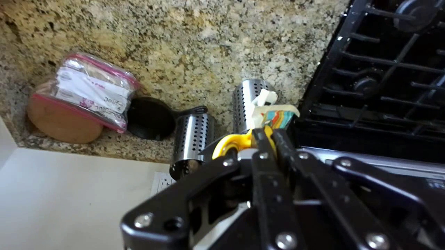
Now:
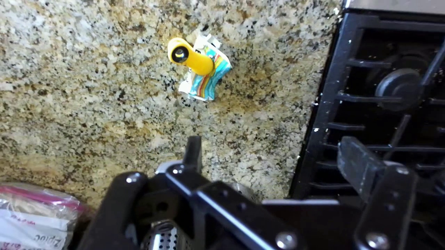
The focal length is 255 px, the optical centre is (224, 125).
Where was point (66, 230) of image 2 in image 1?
[127, 98]
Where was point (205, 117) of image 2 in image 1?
[251, 15]
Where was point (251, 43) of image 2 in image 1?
out of view
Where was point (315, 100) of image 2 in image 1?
[345, 11]
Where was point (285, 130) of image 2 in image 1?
[314, 36]
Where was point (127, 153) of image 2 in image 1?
[181, 40]
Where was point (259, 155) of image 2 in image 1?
[287, 57]
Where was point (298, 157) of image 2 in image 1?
[318, 63]
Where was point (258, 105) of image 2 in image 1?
[297, 9]
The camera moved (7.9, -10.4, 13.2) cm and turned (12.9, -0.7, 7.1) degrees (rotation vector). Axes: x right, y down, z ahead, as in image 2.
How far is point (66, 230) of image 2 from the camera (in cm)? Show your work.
Match in image 1: (127, 98)
Lens distortion: small
With the camera's turn undone = (127, 98) rotated by (-12.9, 0.7, -7.1) degrees = (131, 168)
Shift in x = 131 - 66 = 65 px
Pixels from centre = 131 - 224 = -93 px
Depth = (focal length * move right - pixels from centre * move ahead) / shift = (255 * 7.9 - (-93) * 13.2) / 65 = (2014.5 - (-1227.6)) / 65 = 3242.1 / 65 = 49.9 cm
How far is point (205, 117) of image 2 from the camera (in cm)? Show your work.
Match in image 1: (251, 15)
Lens distortion: small
With the camera's turn undone = (251, 15) rotated by (-12.9, 0.7, -7.1) degrees = (243, 75)
Shift in y = 75 - 117 = -42 px
Pixels from centre = 75 - 125 = -50 px
Depth = (focal length * move down - pixels from centre * move ahead) / shift = (255 * (-10.4) - (-50) * 13.2) / (-42) = (-2652 - (-660)) / (-42) = -1992 / (-42) = 47.4 cm
